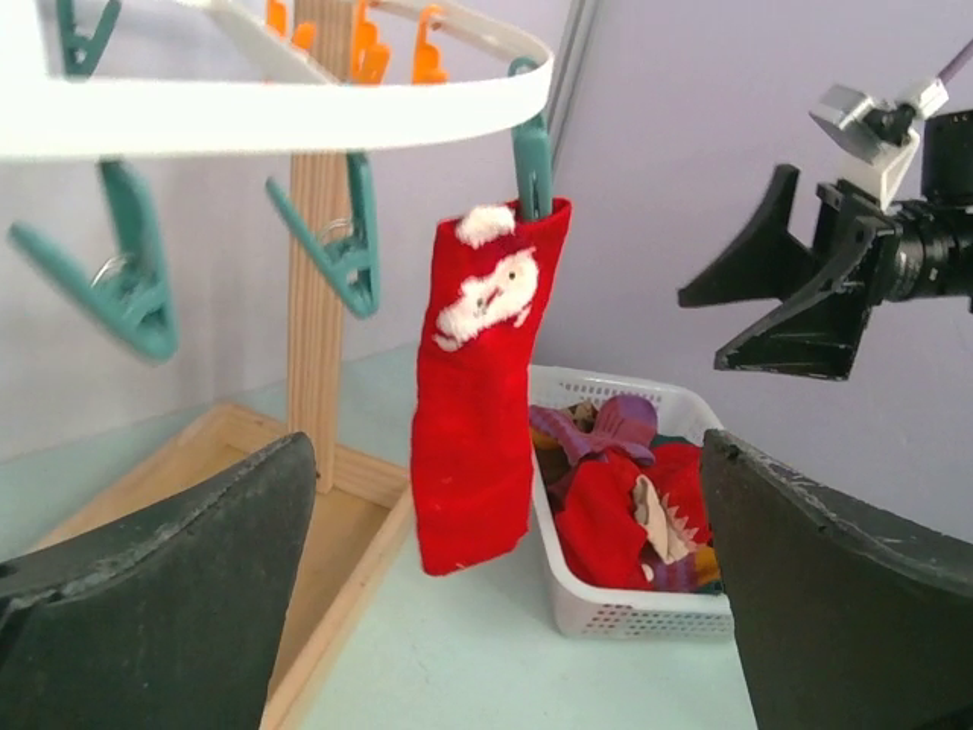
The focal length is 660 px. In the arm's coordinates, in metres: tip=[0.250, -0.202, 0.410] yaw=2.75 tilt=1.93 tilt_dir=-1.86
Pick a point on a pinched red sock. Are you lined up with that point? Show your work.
Pinched red sock: pixel (494, 259)
Spot straight below the gripper: below the picture
Gap right in the picture ≈ -0.004 m
Gap up in the picture ≈ 0.149 m
Picture right, in the arm's axes = (cos(yaw), sin(yaw)) = (cos(2.75), sin(2.75)) = (-0.924, 0.382)
Picture up, in the arm's axes = (-sin(yaw), cos(yaw)) = (-0.382, -0.924)
Move = gap right * picture right + gap up * picture up = -0.004 * (-0.924, 0.382) + 0.149 * (-0.382, -0.924) = (-0.053, -0.139) m
Target = tip + move = (0.250, -0.202) + (-0.053, -0.139) = (0.197, -0.341) m
Distance to move = sqrt((-0.053)^2 + (-0.139)^2) = 0.149 m
Lined up (within 0.02 m)? 0.149 >= 0.02, so no
